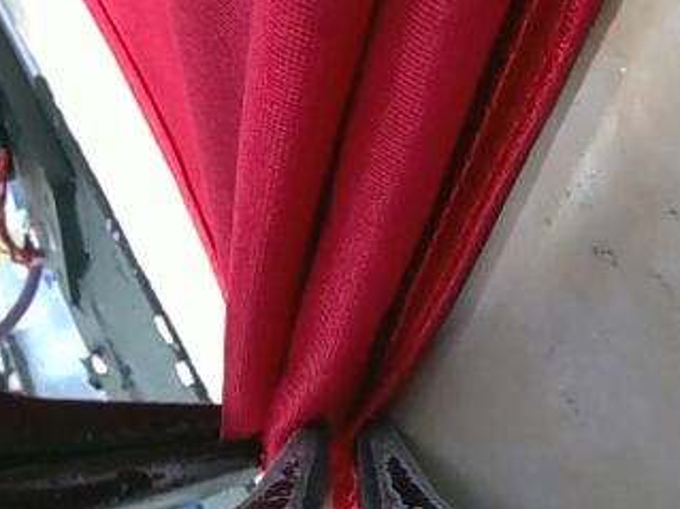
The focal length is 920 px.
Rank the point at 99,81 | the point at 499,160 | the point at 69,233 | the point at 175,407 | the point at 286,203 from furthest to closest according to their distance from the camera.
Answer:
the point at 69,233, the point at 99,81, the point at 175,407, the point at 286,203, the point at 499,160

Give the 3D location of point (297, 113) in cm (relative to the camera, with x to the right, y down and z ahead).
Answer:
(-0.5, -1.7, 11.1)

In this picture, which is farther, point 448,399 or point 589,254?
point 448,399

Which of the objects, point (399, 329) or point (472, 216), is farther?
point (399, 329)

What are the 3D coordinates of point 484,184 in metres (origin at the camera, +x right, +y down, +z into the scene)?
(0.016, -0.007, 0.099)

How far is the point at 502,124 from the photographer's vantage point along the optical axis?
0.312 ft

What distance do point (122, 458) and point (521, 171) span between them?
2.95 inches

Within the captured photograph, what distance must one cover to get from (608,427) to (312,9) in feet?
0.178

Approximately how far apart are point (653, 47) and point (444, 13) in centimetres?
2.3

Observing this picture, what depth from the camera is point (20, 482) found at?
12.1 centimetres

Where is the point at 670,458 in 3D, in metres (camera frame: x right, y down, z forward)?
(0.031, 0.019, 0.085)

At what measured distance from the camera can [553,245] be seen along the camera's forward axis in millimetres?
93

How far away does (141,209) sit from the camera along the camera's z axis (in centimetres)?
25.9

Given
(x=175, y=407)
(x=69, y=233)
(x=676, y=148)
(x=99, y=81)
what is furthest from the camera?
(x=69, y=233)

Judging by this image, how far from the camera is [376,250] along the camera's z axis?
0.114 m

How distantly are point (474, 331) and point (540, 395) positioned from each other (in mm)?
13

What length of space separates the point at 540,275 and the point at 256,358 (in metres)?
0.057

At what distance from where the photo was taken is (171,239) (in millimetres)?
242

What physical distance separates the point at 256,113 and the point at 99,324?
0.252 meters

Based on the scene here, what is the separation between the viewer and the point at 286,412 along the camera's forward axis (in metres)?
0.143

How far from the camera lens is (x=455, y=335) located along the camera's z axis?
0.117 meters

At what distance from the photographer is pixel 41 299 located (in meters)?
0.529
